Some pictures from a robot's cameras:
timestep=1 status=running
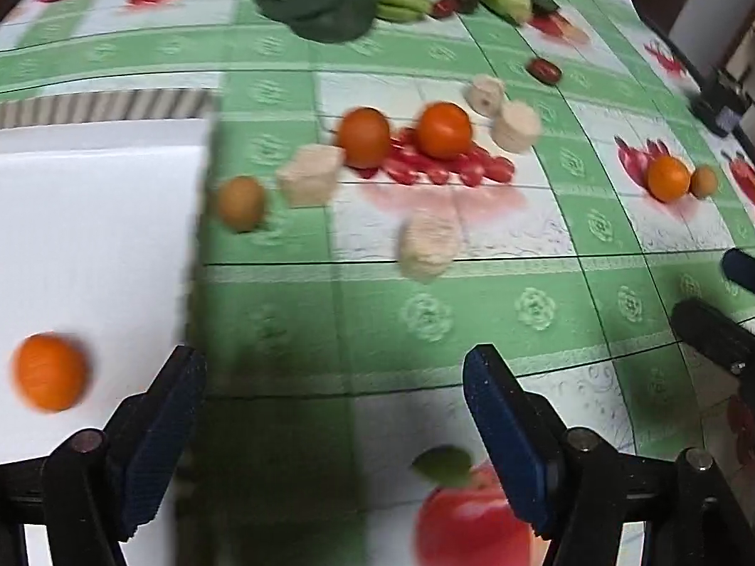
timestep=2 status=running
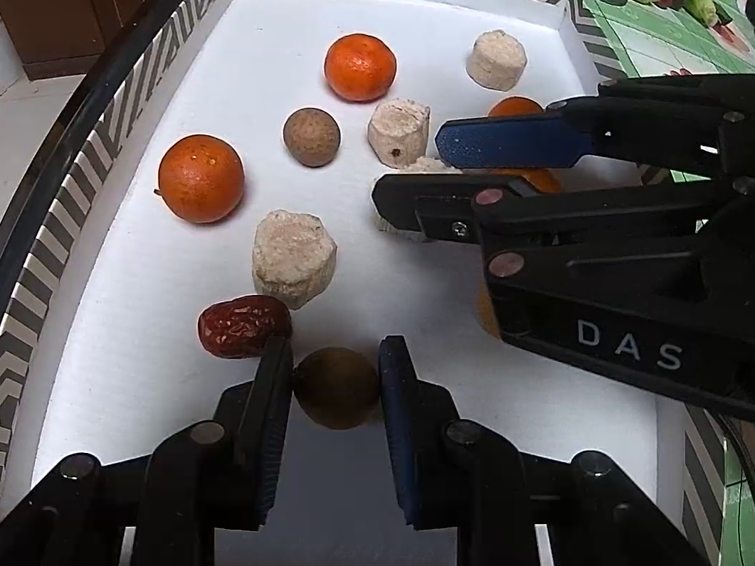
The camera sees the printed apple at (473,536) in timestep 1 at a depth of 13.4 cm.
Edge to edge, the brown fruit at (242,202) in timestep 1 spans 2.3 cm.
